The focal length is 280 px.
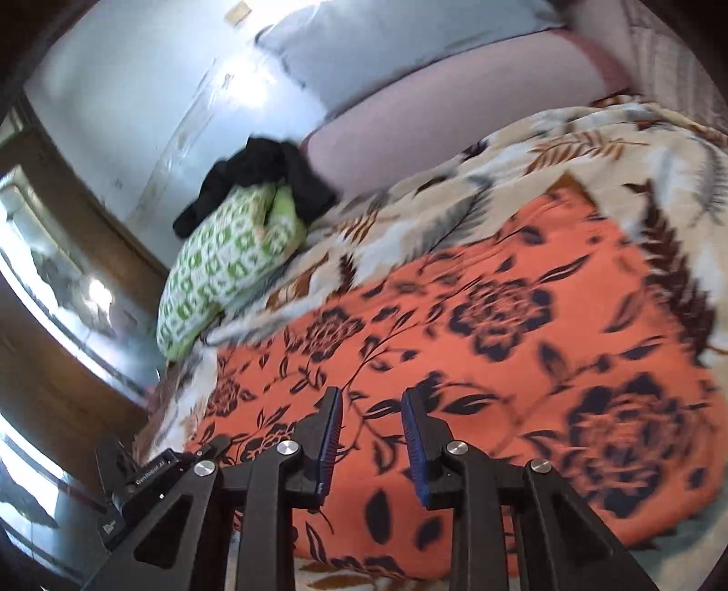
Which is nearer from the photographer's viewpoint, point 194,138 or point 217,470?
point 217,470

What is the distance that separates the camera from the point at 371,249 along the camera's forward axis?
14.92 inches

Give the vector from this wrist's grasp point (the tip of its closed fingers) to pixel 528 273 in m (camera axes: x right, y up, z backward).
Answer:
(0.108, 0.069, -0.039)

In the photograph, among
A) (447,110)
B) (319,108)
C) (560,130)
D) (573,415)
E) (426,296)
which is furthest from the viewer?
(319,108)

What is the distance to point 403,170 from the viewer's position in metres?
0.444

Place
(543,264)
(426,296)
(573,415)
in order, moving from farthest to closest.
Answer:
1. (426,296)
2. (543,264)
3. (573,415)

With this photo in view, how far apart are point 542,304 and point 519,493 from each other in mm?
122

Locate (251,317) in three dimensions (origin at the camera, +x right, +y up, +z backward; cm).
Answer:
(-20.6, 0.6, -46.1)

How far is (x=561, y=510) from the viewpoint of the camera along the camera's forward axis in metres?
0.049

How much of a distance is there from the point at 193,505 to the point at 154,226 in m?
1.385

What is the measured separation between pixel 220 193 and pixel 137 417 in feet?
2.938

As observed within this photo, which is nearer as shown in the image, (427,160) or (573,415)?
(573,415)

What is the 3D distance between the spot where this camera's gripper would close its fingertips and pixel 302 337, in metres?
0.194

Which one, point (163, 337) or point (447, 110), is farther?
point (163, 337)

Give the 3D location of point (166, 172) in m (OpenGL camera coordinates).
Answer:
(-0.783, 0.573, -0.755)

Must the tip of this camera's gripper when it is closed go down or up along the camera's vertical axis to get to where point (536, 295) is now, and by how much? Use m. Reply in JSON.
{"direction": "up", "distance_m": 0.052}

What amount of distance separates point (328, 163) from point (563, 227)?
17.79 inches

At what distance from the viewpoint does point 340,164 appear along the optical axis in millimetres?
471

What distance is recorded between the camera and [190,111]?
58.2 cm

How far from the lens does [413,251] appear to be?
0.332 m

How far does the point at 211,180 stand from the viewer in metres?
0.555

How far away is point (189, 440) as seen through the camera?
368 millimetres

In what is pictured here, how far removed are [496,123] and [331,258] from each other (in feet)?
1.237

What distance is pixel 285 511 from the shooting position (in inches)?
2.16

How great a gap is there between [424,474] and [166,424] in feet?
2.223

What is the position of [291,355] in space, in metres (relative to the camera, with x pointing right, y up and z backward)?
(-0.085, -0.038, -0.295)

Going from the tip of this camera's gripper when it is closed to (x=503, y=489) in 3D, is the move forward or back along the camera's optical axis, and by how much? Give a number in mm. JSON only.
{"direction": "back", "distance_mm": 67}
